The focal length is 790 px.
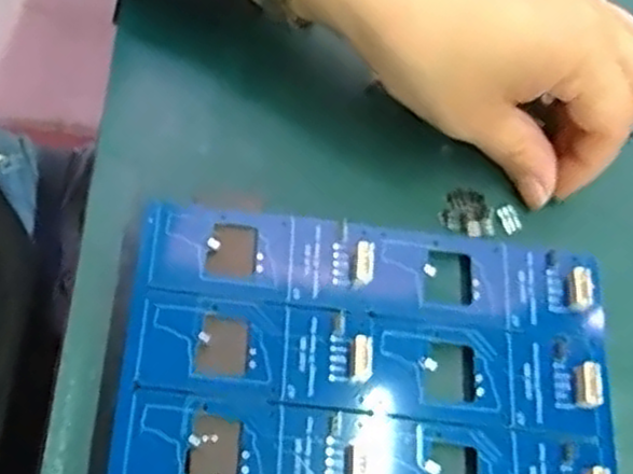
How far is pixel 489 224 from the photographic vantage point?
13.97 inches

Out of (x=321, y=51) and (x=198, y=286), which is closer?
(x=198, y=286)

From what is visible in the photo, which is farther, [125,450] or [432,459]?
[432,459]

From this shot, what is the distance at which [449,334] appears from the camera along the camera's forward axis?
1.056 ft

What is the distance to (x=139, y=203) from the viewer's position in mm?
334

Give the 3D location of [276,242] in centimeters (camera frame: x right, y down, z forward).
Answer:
(-1.7, 0.3, 32.4)

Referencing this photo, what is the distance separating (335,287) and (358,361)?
3.3 cm

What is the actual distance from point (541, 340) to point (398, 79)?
119 mm

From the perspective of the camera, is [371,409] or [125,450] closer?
[125,450]

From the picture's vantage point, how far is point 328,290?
318 mm

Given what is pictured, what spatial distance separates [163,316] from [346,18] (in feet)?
0.455

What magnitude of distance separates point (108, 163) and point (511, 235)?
0.176 m

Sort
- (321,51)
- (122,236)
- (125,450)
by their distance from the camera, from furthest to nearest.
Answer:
1. (321,51)
2. (122,236)
3. (125,450)

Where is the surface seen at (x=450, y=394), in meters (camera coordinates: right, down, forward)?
(0.051, 0.062, 0.311)

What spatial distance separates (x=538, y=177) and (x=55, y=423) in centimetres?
22.4

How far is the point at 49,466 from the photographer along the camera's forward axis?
0.285m

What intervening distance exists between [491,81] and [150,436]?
0.611 ft

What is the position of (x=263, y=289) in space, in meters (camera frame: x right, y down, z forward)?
(-0.021, 0.021, 0.313)

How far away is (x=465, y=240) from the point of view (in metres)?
0.347

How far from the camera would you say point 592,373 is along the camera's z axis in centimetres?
32.2

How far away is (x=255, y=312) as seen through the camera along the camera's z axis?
30.7 cm

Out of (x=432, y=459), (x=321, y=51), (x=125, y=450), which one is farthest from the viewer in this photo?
(x=321, y=51)

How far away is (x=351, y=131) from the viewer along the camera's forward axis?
0.380 m
